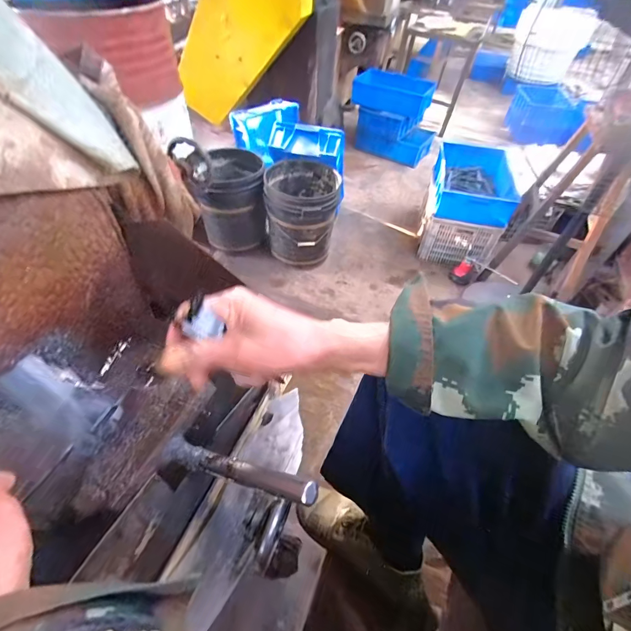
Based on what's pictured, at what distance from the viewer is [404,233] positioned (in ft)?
7.255

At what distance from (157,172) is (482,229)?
163.8cm

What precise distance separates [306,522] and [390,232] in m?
1.883

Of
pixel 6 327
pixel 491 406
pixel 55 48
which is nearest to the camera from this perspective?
pixel 491 406

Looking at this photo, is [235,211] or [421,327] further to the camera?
[235,211]

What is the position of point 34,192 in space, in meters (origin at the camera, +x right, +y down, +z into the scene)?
(-0.318, -0.139, 0.398)

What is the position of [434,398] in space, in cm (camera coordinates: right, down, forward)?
(10.1, 7.0, 29.9)

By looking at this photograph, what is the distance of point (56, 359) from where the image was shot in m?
0.464

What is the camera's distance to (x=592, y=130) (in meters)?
1.527

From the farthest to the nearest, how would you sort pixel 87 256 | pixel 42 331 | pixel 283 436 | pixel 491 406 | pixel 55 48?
pixel 55 48
pixel 283 436
pixel 87 256
pixel 42 331
pixel 491 406

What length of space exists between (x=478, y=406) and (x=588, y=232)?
1.798 meters

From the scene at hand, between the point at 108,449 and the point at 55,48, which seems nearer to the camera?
the point at 108,449

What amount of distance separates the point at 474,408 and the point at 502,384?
30 millimetres

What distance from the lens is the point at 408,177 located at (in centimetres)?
254.7

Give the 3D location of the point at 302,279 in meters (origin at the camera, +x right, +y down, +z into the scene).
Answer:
(-0.070, -0.185, 1.830)

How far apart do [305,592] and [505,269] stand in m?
2.108

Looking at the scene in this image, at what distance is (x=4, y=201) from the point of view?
14.72 inches

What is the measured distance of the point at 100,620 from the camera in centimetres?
20.6

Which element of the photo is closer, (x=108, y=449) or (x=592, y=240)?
(x=108, y=449)

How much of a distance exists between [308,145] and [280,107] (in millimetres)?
483

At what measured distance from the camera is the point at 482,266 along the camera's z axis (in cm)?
181.1

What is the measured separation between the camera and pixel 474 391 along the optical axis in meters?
0.283

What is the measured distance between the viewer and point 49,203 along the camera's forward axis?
41.8cm
